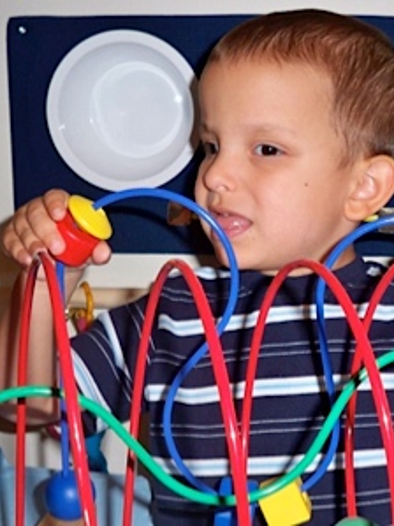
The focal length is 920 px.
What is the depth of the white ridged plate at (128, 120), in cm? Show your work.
Edge pixels: (117, 29), (117, 190)
Real span ~ 19.2 cm
Span in pixels = 190 - 29 = 161 px
Distance = focal length * real span / span in pixels = 920 * 19.2 / 161 = 109.7 cm
